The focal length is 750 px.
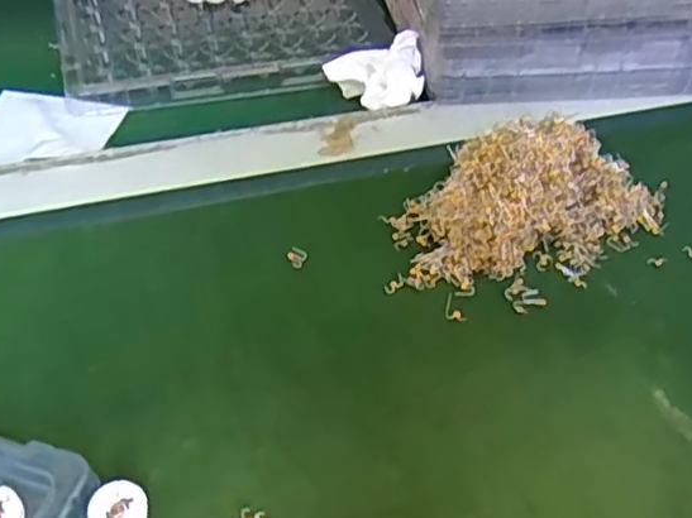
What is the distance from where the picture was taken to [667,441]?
0.361 metres

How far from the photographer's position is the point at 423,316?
0.407 m

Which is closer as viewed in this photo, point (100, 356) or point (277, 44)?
point (100, 356)

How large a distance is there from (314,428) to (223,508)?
56 mm

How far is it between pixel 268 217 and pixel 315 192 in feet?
0.125

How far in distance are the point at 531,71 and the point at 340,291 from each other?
239 millimetres

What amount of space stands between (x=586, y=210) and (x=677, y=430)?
5.77 inches

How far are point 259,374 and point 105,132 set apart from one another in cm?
23.4

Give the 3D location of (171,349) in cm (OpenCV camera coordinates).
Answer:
(-8.8, 4.6, 38.0)

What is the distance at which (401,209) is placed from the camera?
1.501 feet

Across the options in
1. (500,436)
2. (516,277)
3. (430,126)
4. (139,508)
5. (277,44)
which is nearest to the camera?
(139,508)

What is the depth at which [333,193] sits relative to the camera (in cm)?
46.6

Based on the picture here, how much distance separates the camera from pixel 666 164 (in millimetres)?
518

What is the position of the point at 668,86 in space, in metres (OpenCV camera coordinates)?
(0.246, -0.132, 0.563)

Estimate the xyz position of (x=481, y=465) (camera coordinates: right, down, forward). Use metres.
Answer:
(0.063, 0.096, 0.346)

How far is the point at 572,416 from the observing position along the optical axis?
366 millimetres

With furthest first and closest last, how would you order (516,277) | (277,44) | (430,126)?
(277,44)
(430,126)
(516,277)

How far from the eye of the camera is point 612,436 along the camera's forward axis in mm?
359

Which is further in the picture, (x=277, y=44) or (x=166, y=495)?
(x=277, y=44)

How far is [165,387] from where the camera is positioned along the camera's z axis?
36.6 cm

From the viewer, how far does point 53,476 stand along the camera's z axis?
316mm

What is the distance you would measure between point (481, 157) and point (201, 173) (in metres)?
0.172

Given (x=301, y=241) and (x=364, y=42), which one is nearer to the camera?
(x=301, y=241)
